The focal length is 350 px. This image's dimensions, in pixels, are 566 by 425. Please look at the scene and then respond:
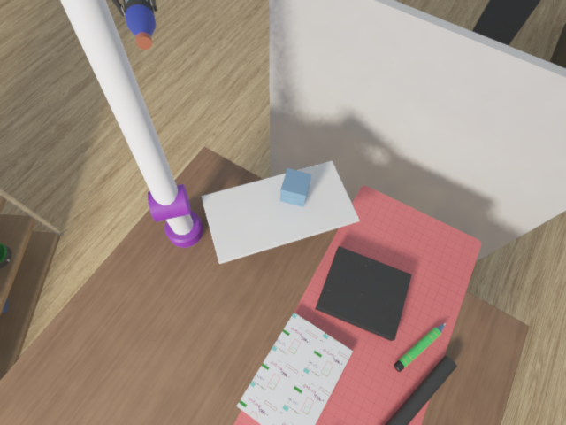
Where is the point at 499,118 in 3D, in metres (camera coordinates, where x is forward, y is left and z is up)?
(0.689, -0.422, 0.184)

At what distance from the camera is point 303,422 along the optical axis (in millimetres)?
566

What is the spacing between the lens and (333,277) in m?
0.657

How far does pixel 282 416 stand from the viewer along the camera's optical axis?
568mm

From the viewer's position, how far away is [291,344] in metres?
0.615

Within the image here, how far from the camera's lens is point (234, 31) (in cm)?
193.0

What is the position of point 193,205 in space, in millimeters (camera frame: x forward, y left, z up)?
(740, 188, 14)

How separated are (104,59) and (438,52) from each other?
0.564m

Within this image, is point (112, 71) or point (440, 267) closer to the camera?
point (112, 71)

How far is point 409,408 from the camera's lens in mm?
569

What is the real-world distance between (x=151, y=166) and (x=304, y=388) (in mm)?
430

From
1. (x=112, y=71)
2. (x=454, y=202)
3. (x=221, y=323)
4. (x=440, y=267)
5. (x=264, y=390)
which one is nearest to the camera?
(x=112, y=71)

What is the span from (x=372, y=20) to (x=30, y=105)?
5.568ft

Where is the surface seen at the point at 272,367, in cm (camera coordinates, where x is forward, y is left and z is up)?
(59.8, 1.7, -26.3)

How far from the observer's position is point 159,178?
20.79 inches

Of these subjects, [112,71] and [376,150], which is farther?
[376,150]

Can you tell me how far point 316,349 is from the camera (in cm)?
61.3

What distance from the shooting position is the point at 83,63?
1.795 meters

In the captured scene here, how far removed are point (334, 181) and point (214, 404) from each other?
1.487 ft

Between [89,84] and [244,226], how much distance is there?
5.041ft

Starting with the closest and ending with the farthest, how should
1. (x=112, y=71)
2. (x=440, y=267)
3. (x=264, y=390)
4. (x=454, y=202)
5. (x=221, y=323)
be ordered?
(x=112, y=71)
(x=264, y=390)
(x=221, y=323)
(x=440, y=267)
(x=454, y=202)

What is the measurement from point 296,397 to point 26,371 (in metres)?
0.460
